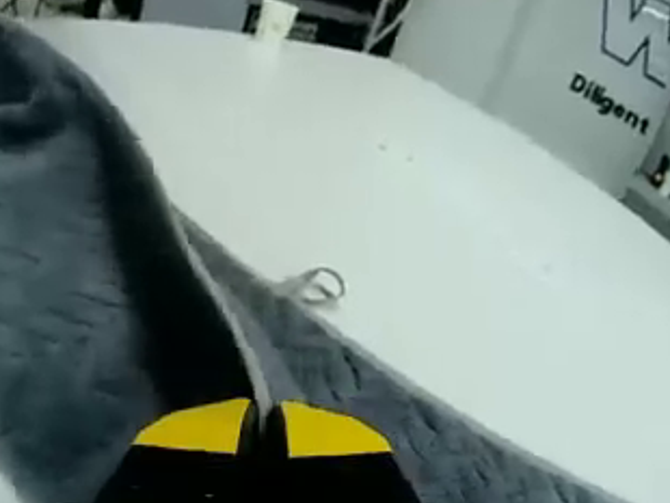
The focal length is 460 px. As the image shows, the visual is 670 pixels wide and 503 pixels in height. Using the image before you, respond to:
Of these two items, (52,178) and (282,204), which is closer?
(52,178)

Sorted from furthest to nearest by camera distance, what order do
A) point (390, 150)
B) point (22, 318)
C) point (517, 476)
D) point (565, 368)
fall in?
point (390, 150)
point (565, 368)
point (517, 476)
point (22, 318)

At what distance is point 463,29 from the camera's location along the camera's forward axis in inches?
96.30

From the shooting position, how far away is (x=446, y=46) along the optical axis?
8.346 ft

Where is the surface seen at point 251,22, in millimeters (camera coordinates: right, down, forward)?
(-395, -1166, 2103)

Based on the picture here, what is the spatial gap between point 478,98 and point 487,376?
258.7cm

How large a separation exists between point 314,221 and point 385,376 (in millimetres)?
144

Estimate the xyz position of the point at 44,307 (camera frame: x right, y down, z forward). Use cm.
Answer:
(-12.8, 2.9, 17.5)

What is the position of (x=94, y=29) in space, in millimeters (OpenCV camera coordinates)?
(-348, -327, 550)

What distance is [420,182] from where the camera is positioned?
0.48 metres

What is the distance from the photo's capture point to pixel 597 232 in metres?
0.60

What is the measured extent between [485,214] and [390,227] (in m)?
0.16

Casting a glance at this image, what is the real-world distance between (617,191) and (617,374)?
238.5cm

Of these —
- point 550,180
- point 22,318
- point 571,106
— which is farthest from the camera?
point 571,106

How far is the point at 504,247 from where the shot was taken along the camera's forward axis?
0.43 metres

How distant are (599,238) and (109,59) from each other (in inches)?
27.52

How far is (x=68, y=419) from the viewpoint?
0.14m

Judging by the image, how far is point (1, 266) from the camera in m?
0.18

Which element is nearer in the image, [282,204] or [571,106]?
[282,204]

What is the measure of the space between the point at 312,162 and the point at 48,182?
0.25 meters

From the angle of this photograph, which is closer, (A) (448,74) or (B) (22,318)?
(B) (22,318)

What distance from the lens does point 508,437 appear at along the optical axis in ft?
0.75

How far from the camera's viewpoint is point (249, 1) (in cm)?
202.7
